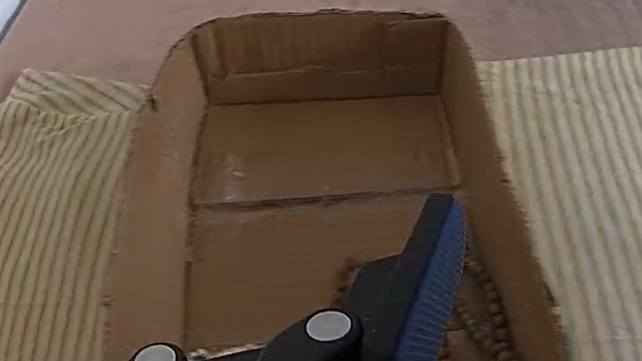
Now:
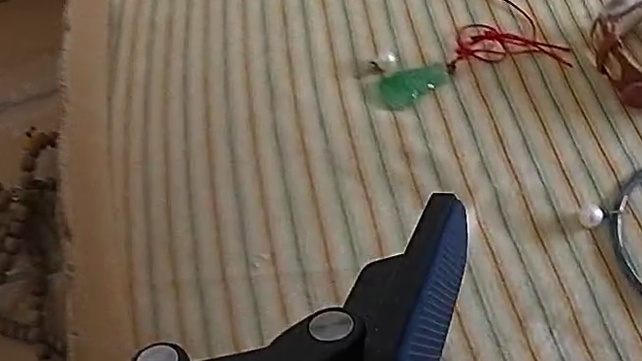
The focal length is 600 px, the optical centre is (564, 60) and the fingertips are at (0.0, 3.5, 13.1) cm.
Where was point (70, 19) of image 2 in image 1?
[498, 148]
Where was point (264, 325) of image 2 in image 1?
out of view
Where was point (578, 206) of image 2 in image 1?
out of view
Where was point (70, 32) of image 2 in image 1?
[502, 159]
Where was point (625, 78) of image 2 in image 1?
out of view
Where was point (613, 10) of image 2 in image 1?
out of view
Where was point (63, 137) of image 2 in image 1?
[536, 241]
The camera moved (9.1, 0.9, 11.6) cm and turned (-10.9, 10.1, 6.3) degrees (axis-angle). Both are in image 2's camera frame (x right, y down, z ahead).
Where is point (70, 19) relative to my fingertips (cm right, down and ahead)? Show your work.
Match in image 1: (498, 148)
Lens distortion: too large to triangulate
Depth ≈ 14.8 cm
Right of the camera ≈ -16.4 cm
Down from the camera ≈ -1.4 cm
From the fingertips = (right, down, depth) - fingertips = (-16.4, -1.4, 14.8) - (0.0, 3.5, 13.1) = (-16.4, -4.9, 1.7) cm
Between the fingers? no
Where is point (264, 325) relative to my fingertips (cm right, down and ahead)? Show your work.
Match in image 1: out of view, so can't triangulate
Depth ≈ 16.2 cm
Right of the camera ≈ -9.7 cm
Down from the camera ≈ 8.5 cm
From the fingertips = (right, down, depth) - fingertips = (-9.7, 8.5, 16.2) - (0.0, 3.5, 13.1) = (-9.7, 5.0, 3.1) cm
Between the fingers? no
